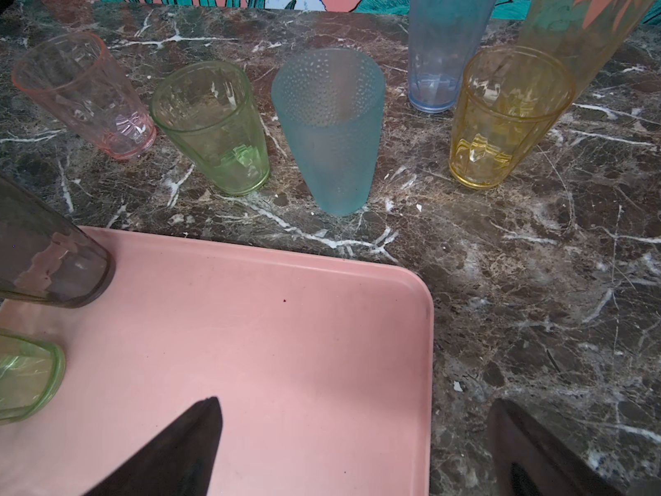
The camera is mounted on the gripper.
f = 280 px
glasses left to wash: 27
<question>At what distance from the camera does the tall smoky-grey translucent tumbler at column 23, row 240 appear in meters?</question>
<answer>Around 0.211 m.</answer>
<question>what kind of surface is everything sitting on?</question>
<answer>it's a dark brown marble-look surface with white veins.</answer>
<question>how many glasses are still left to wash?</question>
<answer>27 glasses</answer>
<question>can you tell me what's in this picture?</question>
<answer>several coloured see-through tumblers are on and around a pink tray, with two dark gripper fingers at the bottom edge.</answer>
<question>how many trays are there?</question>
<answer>there is one tray.</answer>
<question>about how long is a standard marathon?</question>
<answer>a marathon is about 42.2 kilometres long.</answer>
